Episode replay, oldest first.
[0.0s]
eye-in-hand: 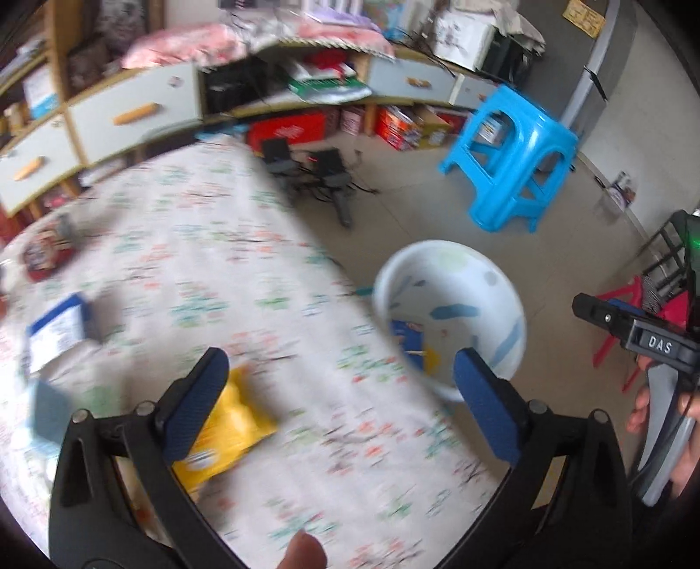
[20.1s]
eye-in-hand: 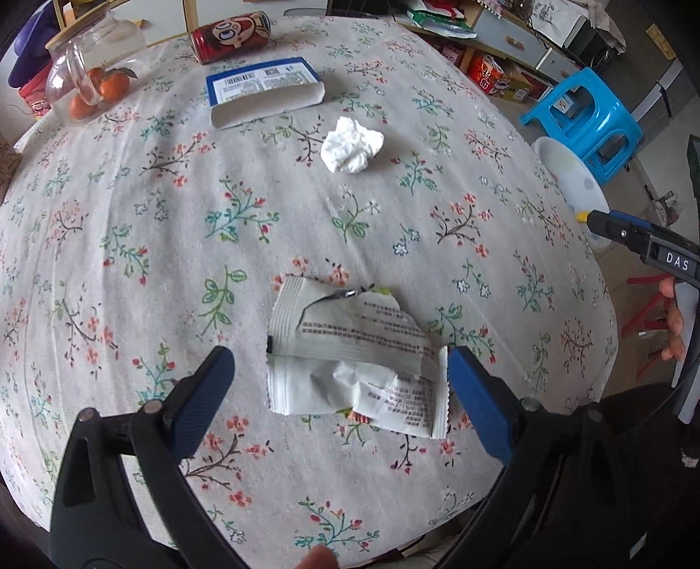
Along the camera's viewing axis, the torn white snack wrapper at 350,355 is 116 millimetres out.
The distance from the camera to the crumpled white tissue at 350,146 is 157 millimetres.
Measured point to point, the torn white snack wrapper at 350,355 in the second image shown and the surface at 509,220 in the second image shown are 170 millimetres apart.
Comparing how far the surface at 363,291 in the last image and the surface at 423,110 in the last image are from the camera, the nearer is the surface at 363,291 in the last image.
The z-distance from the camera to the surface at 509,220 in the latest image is 185 millimetres.
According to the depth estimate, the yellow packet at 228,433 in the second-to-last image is 151 millimetres from the camera.
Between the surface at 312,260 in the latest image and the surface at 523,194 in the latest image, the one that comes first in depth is the surface at 312,260 in the latest image.
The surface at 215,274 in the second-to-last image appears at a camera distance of 228 millimetres.
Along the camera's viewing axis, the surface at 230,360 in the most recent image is 102 millimetres out.
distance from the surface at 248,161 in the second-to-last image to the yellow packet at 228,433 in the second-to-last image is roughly 318 millimetres
